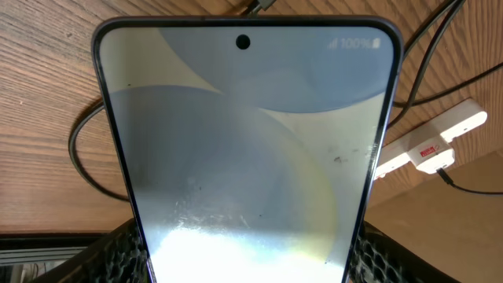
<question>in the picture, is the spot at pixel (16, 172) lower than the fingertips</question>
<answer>no</answer>
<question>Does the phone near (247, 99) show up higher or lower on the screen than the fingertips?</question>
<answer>higher</answer>
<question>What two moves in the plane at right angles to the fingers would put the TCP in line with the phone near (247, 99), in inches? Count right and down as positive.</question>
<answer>0.0, -2.1</answer>
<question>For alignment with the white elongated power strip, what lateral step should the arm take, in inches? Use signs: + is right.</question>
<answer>11.2</answer>
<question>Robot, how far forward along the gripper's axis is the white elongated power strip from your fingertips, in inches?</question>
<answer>9.7</answer>
